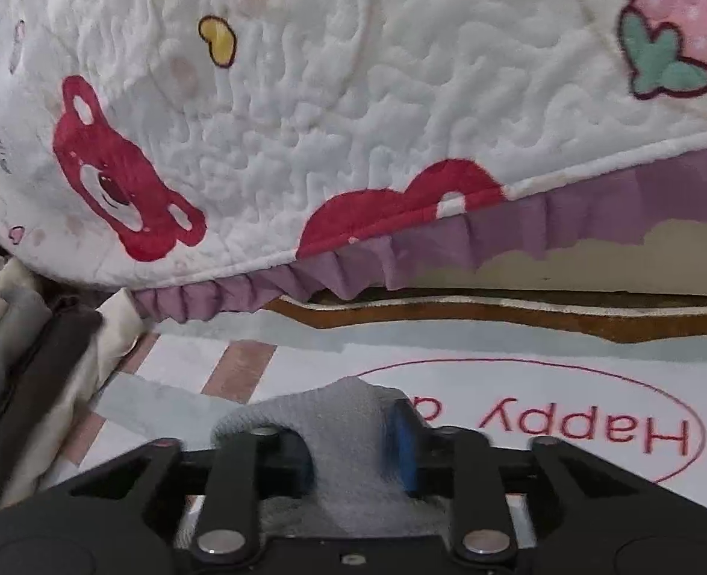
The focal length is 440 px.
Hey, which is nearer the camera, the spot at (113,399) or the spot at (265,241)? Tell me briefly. The spot at (265,241), it seems.
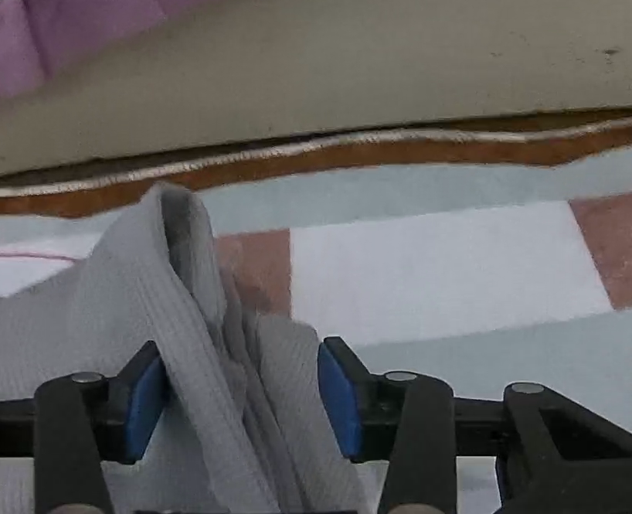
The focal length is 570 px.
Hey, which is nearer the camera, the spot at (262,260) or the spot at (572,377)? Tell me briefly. The spot at (572,377), it seems.
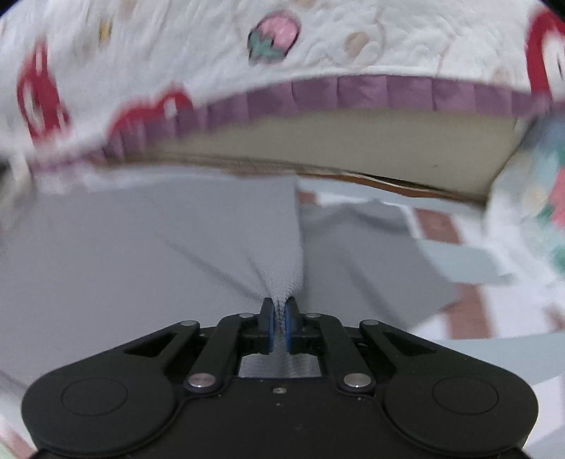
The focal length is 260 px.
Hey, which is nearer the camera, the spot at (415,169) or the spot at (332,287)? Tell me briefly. The spot at (332,287), it seems.
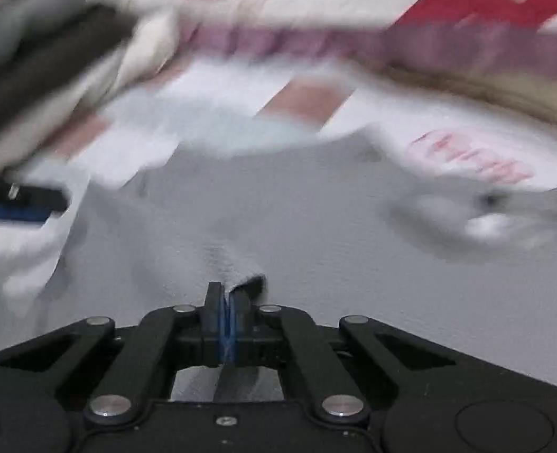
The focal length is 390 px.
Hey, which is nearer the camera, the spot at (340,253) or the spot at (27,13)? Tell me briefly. The spot at (340,253), it seems.
